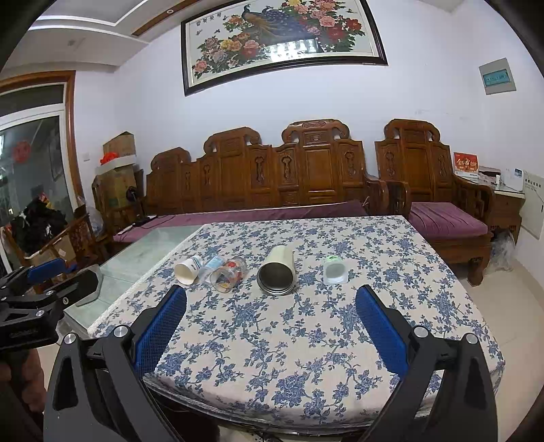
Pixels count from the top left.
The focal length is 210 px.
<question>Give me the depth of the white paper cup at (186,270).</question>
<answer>56.1 centimetres.</answer>
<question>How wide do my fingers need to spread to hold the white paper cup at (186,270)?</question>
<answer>6.2 centimetres.</answer>
